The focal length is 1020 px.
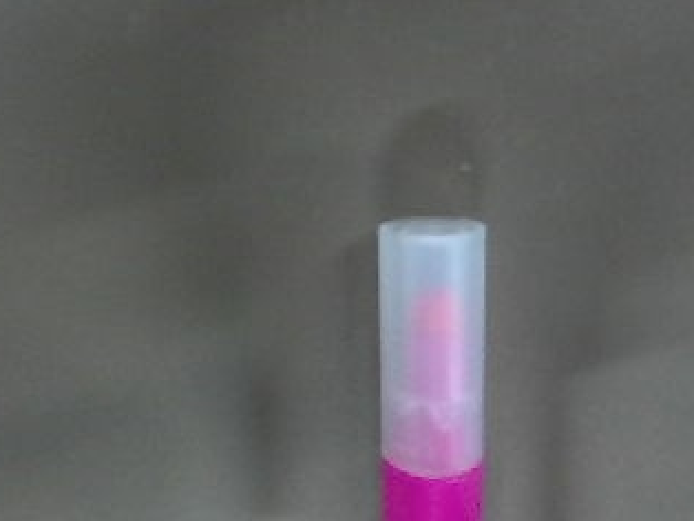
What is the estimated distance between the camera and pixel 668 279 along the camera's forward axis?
0.15 m

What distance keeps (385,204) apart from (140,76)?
4.2cm

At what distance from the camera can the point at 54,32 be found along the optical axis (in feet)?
0.50

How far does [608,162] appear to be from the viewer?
0.15m

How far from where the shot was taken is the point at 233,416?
0.16 metres

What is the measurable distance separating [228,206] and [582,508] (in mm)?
73

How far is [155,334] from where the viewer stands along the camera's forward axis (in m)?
0.16

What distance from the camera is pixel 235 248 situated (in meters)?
0.16

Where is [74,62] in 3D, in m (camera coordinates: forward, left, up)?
(0.153, 0.041, 0.030)

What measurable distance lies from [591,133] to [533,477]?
0.05 m

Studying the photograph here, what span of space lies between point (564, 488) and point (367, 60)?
7.3 cm

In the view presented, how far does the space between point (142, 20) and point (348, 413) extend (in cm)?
6.8

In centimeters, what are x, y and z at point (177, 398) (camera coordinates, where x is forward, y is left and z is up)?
(16.4, 2.7, -2.2)

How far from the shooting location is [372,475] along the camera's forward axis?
164 millimetres

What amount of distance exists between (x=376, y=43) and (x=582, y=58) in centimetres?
3.0

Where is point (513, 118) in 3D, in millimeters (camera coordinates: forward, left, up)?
(151, -24, 21)

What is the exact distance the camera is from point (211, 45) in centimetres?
15.1

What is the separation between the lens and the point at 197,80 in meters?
0.15
